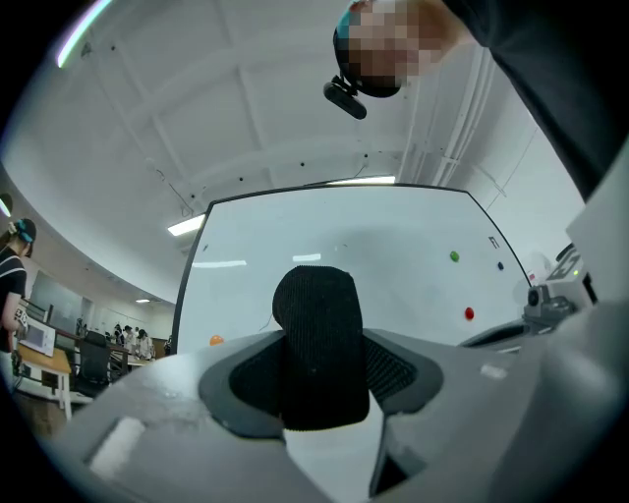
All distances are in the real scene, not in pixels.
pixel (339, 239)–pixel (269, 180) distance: 2577 mm
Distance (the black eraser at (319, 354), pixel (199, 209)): 3664 mm
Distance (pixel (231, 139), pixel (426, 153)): 3092 mm
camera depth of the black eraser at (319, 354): 85 mm
